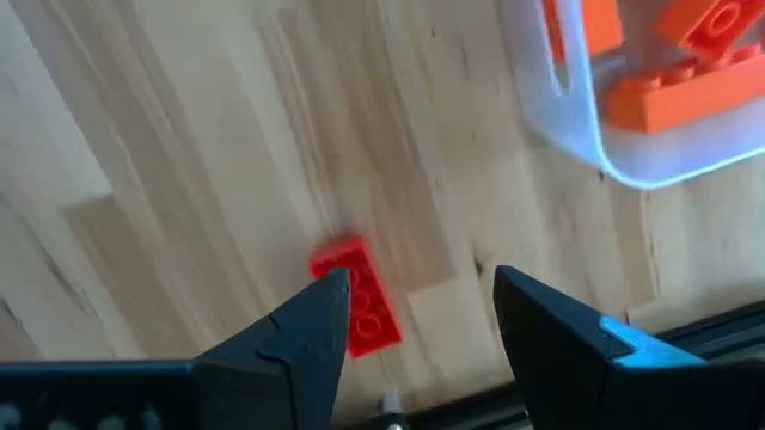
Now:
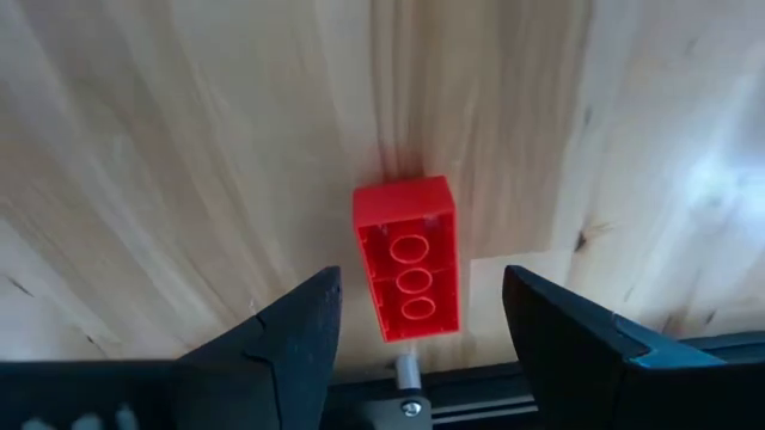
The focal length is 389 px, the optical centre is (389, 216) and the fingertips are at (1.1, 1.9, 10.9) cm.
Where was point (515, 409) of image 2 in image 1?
[498, 426]
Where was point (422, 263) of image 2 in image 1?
[359, 287]
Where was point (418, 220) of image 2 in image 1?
[349, 255]
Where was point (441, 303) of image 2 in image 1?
[382, 318]
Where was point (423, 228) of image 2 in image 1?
[353, 261]
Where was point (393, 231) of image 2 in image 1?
[336, 264]
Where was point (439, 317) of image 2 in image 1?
[384, 332]
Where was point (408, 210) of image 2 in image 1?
[342, 250]
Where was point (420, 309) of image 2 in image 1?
[369, 327]
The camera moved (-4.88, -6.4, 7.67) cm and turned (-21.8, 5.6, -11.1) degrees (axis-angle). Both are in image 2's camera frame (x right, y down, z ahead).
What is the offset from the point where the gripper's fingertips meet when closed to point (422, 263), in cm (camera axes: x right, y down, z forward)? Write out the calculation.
Match in image 1: (359, 287)
Lens distortion: small
Corrected for the turn = (359, 287) rotated by (21.8, -5.6, 11.1) degrees = (321, 127)
Parallax in y = 127 - 263 = -136 px
Pixels from centre = 127 - 216 = -89 px
Depth = (focal length * move down - pixels from centre * move ahead) / parallax = (389 * (-6.4) - (-89) * 7.67) / (-136) = (-2489.6 - (-682.63)) / (-136) = -1806.97 / (-136) = 13.3 cm
Right of the camera = (x - centre x) * depth / focal length = (422 - 389) * 13.3 / 389 = 1.1 cm
Down from the camera = (y - centre y) * depth / focal length = (263 - 216) * 13.3 / 389 = 1.6 cm
From the fingertips = (right, down, depth) - fingertips = (1.1, 1.6, 13.3) - (1.1, 1.9, 10.9) = (0.0, -0.3, 2.4) cm
Between the fingers? no
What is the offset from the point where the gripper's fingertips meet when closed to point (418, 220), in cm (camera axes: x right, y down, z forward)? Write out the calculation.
Match in image 1: (349, 255)
Lens distortion: small
Corrected for the turn = (349, 255) rotated by (21.8, -5.6, 11.1) degrees = (315, 91)
Parallax in y = 91 - 220 = -129 px
Pixels from centre = 91 - 216 = -125 px
Depth = (focal length * move down - pixels from centre * move ahead) / parallax = (389 * (-6.4) - (-125) * 7.67) / (-129) = (-2489.6 - (-958.75)) / (-129) = -1530.85 / (-129) = 11.9 cm
Right of the camera = (x - centre x) * depth / focal length = (418 - 389) * 11.9 / 389 = 0.9 cm
Down from the camera = (y - centre y) * depth / focal length = (220 - 216) * 11.9 / 389 = 0.1 cm
From the fingertips = (right, down, depth) - fingertips = (0.9, 0.1, 11.9) - (1.1, 1.9, 10.9) = (-0.2, -1.8, 1.0) cm
Between the fingers? no
